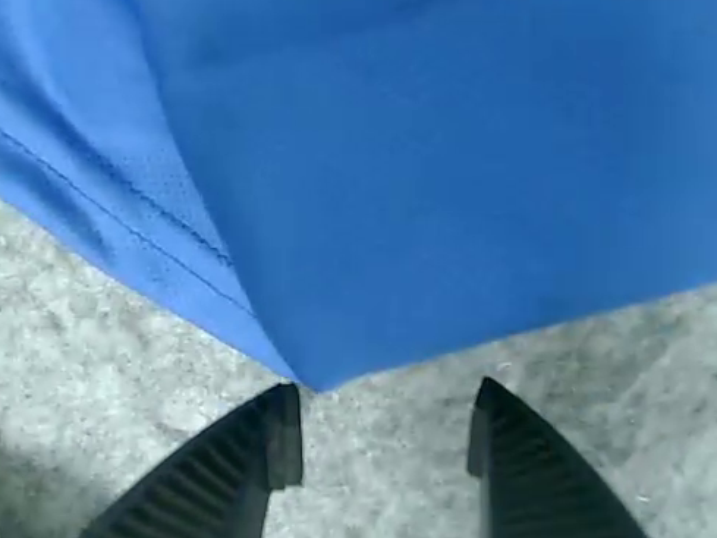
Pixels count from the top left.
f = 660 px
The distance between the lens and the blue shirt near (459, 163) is 13.0 cm.
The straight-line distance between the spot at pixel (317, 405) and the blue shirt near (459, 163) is 7.4 cm.
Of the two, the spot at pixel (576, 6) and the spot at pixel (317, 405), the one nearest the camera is the spot at pixel (576, 6).
